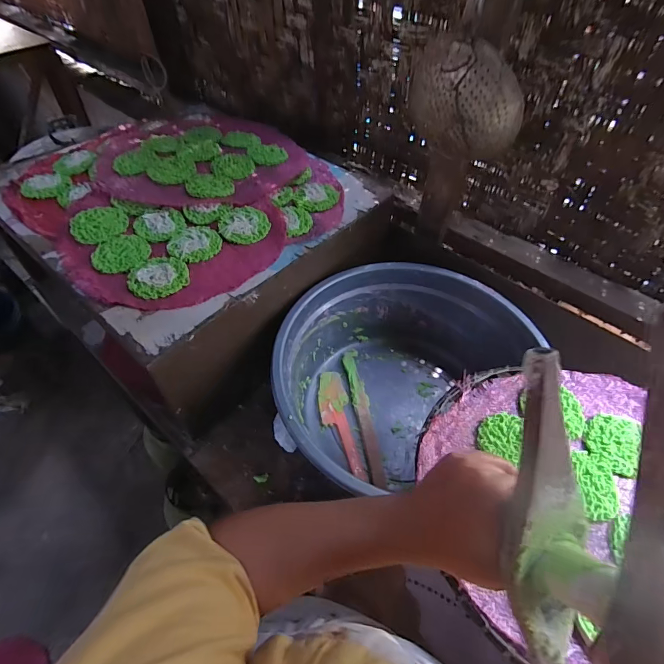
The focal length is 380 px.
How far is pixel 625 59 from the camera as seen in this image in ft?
1.812

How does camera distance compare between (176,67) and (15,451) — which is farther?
(15,451)

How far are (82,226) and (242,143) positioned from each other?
0.349 metres

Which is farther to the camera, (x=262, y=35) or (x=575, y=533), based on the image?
(x=262, y=35)

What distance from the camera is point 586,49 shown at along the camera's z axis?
57.2 centimetres

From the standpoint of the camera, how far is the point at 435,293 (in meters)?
0.695

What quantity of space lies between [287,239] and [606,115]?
549mm

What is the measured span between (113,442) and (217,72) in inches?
51.41

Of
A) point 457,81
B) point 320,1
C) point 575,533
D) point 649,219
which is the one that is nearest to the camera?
point 575,533

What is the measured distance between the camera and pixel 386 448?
647 mm

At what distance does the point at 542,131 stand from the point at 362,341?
0.501m

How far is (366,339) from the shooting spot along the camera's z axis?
779mm

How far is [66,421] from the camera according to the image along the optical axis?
1.419m

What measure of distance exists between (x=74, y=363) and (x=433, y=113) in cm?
151.0

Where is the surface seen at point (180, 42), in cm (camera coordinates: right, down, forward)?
(-43.8, -83.7, 109.6)

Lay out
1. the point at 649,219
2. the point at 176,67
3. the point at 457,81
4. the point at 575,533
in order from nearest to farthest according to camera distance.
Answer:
1. the point at 575,533
2. the point at 457,81
3. the point at 649,219
4. the point at 176,67

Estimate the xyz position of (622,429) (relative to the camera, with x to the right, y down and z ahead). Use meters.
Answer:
(0.369, 0.124, 0.482)

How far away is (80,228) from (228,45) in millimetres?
740

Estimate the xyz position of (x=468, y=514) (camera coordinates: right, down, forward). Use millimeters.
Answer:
(94, 126, 261)

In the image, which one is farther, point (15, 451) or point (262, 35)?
point (15, 451)

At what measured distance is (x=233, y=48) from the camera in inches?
39.44

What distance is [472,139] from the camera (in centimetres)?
57.2

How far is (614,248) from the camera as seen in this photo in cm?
70.2
